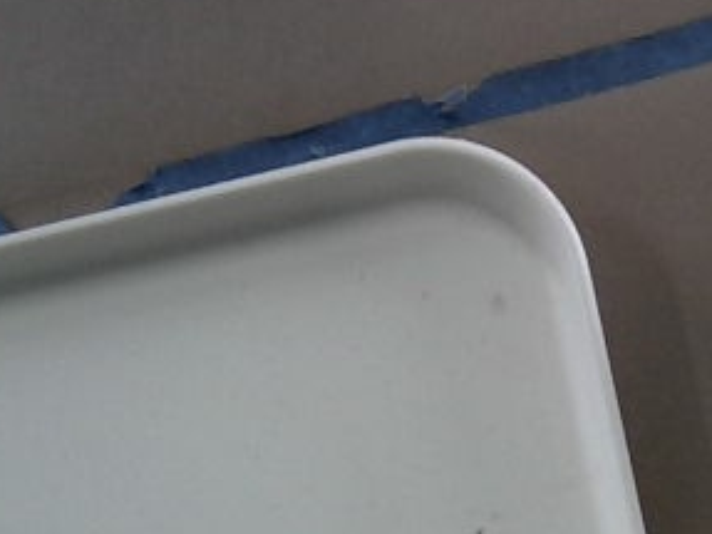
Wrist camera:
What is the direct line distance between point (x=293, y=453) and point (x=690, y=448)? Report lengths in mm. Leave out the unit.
87
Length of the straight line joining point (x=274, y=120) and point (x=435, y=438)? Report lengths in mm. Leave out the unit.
82
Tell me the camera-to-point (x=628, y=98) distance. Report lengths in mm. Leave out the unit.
251
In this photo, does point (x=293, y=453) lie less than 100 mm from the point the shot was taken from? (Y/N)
N
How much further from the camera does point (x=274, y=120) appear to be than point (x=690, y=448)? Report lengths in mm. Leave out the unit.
36
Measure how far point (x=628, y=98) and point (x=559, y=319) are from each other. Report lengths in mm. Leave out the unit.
52
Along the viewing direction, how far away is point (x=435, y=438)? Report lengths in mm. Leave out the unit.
247
